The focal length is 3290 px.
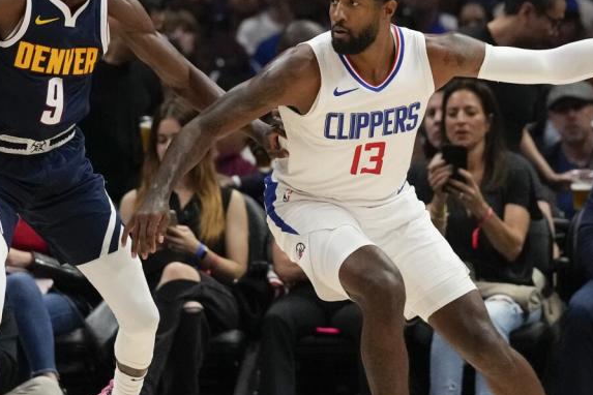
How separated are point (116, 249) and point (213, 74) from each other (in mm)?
7463

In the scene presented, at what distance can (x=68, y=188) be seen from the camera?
12485 millimetres

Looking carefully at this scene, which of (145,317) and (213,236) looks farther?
(213,236)

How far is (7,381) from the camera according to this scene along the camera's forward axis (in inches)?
605

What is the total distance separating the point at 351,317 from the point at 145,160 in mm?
1493

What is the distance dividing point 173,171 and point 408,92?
108 cm

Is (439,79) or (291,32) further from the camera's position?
(291,32)

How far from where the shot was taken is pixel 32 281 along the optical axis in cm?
1571

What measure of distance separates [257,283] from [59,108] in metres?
4.20

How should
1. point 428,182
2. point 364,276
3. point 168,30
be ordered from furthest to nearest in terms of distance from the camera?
point 168,30 → point 428,182 → point 364,276

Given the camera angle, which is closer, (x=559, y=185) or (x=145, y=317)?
(x=145, y=317)

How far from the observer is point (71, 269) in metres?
16.5

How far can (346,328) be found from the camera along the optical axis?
15.8 m

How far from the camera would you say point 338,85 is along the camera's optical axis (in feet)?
38.9

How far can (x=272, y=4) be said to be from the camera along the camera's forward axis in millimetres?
22548

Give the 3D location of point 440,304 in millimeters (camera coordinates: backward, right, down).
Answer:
(-11817, 517, 385)

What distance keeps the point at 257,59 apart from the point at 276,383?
6123mm

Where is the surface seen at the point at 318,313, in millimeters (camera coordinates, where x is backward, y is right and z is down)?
(-15985, 106, 566)

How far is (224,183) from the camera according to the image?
17.1 metres

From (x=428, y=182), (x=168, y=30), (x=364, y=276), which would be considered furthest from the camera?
(x=168, y=30)

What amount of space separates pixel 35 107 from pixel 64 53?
0.75 feet

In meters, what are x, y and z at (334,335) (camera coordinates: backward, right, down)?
(-16.02, 0.19, 0.67)

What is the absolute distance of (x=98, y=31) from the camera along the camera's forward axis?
40.7ft
